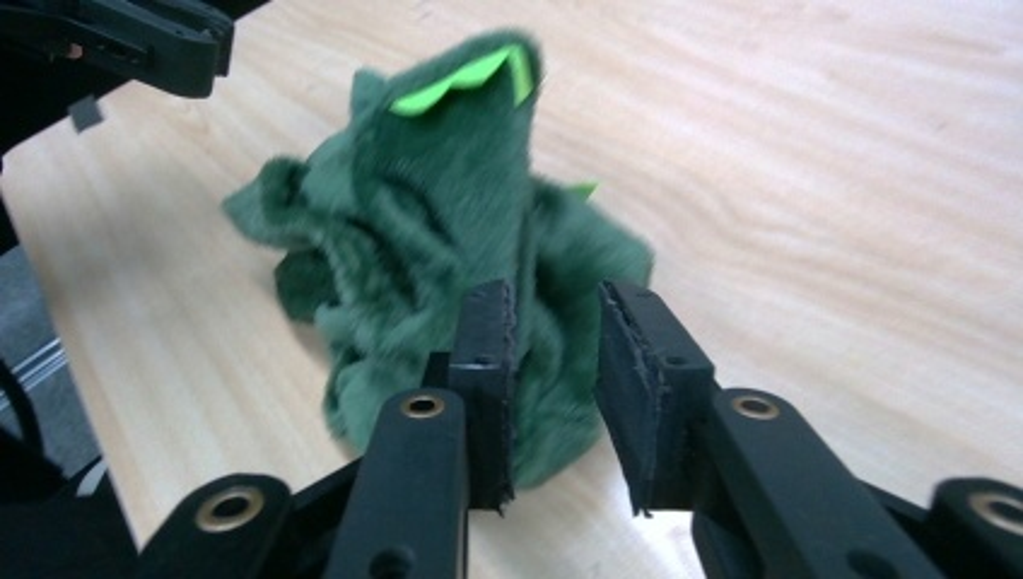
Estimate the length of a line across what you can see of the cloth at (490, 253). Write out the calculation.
Actual size ≈ 10.5 cm
Endpoints: (329, 343), (586, 201)
Size in the image = √((586 - 329)² + (343 - 201)²) = 294 px
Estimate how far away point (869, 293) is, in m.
0.188
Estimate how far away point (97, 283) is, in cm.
28.0
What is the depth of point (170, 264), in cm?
27.8
